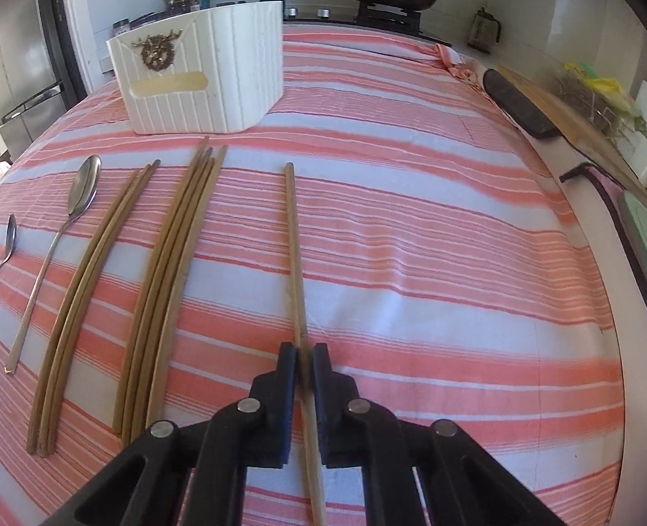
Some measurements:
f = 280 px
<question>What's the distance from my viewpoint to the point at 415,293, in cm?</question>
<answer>The point at 415,293 sits about 14.7 cm away.</answer>
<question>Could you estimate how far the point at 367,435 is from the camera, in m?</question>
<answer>0.061 m from the camera.</answer>
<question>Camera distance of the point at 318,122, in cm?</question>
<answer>About 24.7 cm.</answer>
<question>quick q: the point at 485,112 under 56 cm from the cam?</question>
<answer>Yes</answer>
